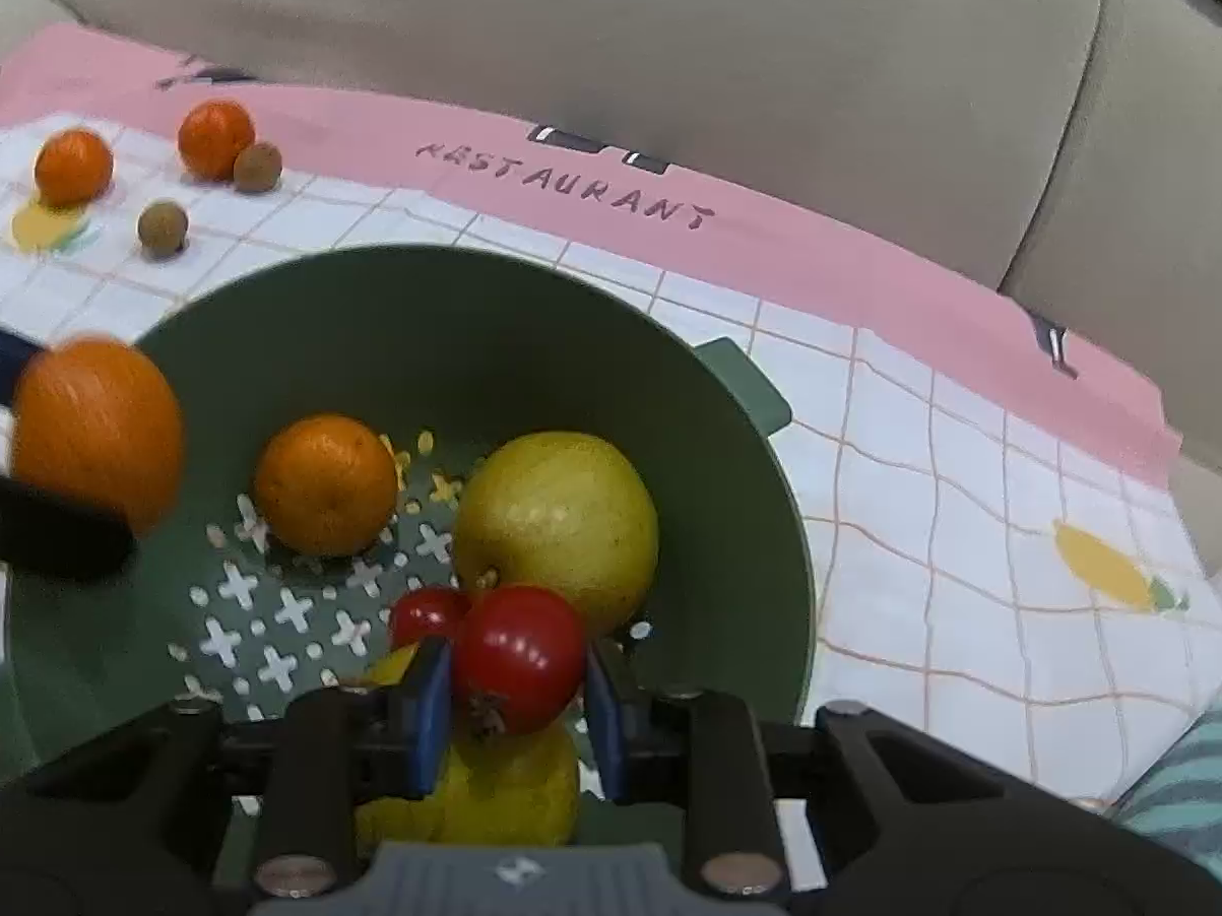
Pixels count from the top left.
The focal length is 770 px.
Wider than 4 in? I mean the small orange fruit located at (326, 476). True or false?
false
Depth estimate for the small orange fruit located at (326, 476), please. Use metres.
0.22
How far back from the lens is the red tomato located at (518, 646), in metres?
0.14
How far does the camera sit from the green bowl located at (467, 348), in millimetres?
242
